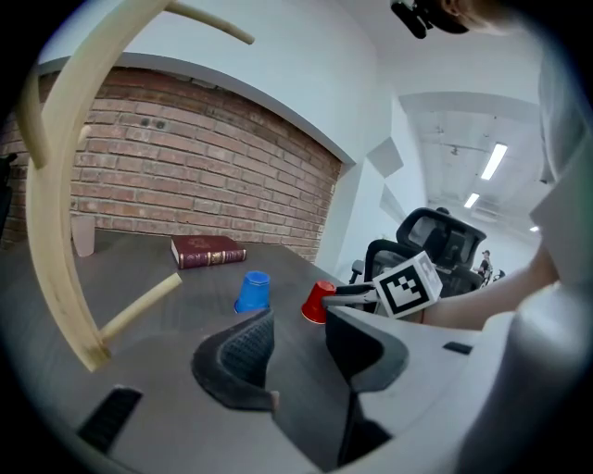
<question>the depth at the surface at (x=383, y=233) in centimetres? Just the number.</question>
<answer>190.3</answer>
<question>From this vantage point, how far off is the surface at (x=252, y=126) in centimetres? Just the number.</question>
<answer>54.7</answer>
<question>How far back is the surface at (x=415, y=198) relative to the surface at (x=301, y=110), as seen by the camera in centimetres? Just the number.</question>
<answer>172.6</answer>
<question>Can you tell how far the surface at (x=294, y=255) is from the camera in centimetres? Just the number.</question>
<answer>69.8</answer>
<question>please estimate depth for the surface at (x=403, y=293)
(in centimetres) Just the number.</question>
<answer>14.3</answer>
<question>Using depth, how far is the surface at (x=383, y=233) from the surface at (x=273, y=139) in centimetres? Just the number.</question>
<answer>194.9</answer>
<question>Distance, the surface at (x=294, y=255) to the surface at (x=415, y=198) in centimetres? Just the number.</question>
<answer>296.4</answer>
